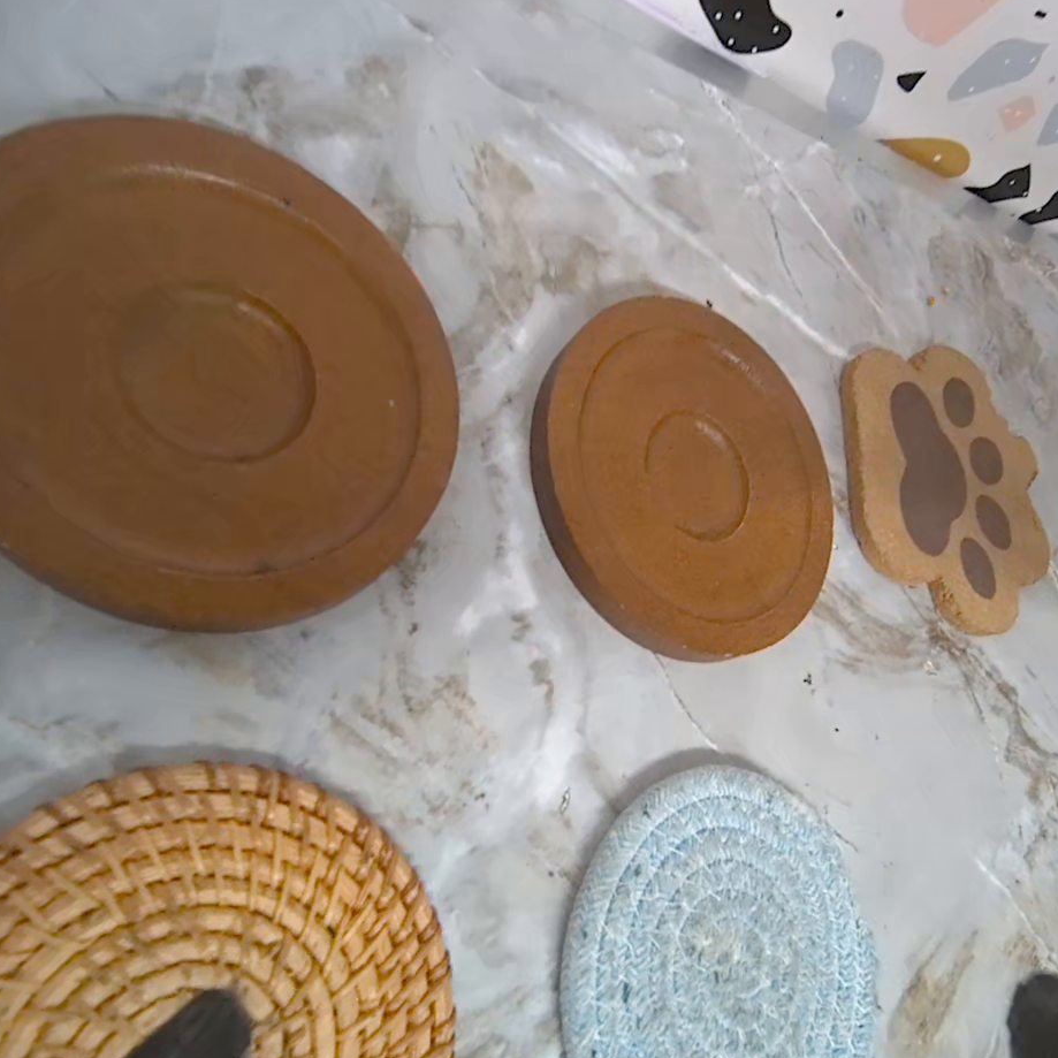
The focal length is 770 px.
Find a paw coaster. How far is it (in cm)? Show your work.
Pixel: (948, 524)
Edge pixels: (936, 346), (957, 627)
Size in the image = √((957 − 936)² + (627 − 346)²) = 282 px
Actual size ≈ 11.4 cm
Distance from the camera = focal length × actual size / size in the image = 770 × 11.4 / 282 = 31.1 cm
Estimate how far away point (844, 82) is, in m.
0.360
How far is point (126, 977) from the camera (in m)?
0.145
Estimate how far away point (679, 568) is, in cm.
23.0
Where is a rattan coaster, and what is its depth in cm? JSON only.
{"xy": [188, 880], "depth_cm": 15.2}
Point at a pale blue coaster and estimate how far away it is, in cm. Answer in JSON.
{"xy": [717, 966], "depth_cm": 21.1}
